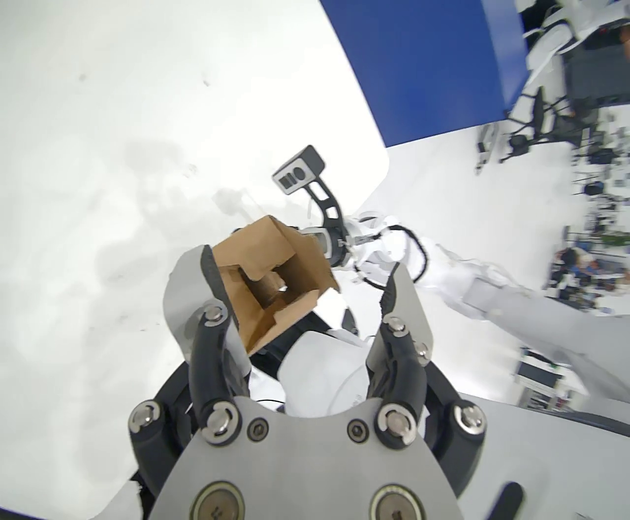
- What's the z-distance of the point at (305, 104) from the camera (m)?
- 0.445 meters.
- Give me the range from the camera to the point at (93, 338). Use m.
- 0.317 meters.
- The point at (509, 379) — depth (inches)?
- 179.7 inches.
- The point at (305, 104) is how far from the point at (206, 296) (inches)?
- 19.1 inches.
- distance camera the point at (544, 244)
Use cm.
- 417.1 centimeters.
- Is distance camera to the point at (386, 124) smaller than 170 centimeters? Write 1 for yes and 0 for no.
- 1
